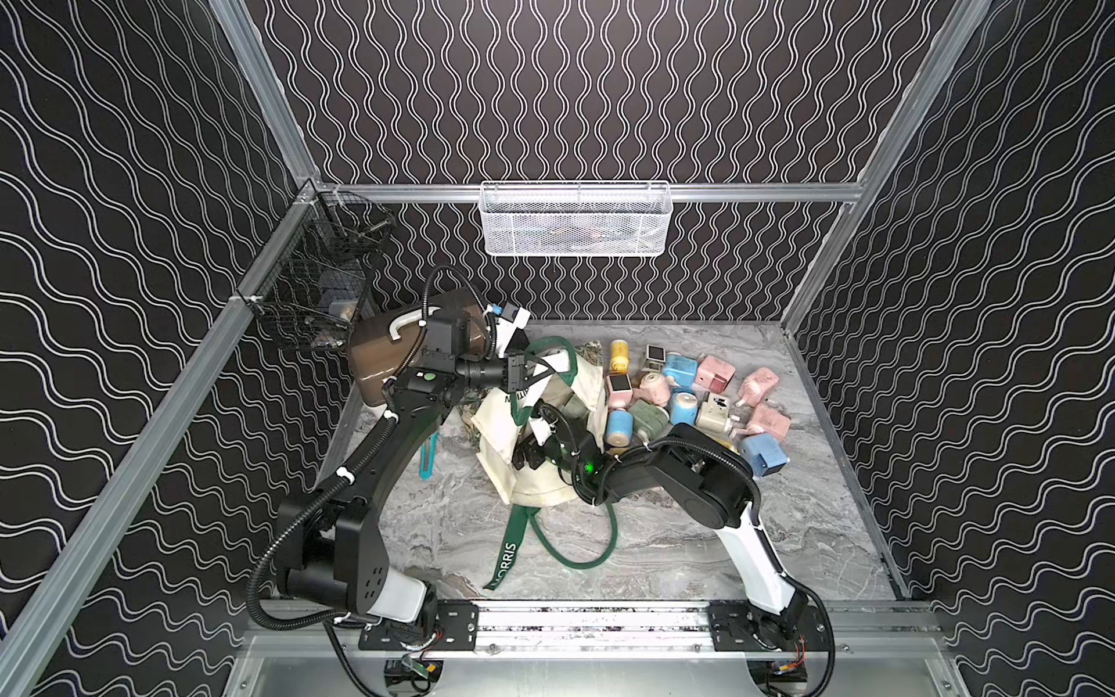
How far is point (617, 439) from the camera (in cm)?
93.1
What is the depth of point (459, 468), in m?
0.954
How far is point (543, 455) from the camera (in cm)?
87.0
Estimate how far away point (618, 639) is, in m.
0.755
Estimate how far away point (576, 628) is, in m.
0.767
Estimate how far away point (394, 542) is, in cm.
85.6
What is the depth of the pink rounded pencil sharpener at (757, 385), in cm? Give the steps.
Actual span ~ 10.4 cm
Edge pixels: (741, 401), (773, 369)
Span in pixels = sqrt((773 - 741)**2 + (401 - 369)**2) = 45 px
Focal length ~ 430 px
Distance = focal length * actual span / span in pixels = 430 * 10.4 / 45 = 99.4 cm
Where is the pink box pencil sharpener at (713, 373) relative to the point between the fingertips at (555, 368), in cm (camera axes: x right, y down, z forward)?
38.1, 1.1, 29.5
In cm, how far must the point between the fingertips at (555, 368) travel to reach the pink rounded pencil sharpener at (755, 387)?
52.5
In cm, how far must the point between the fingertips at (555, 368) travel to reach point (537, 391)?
5.1
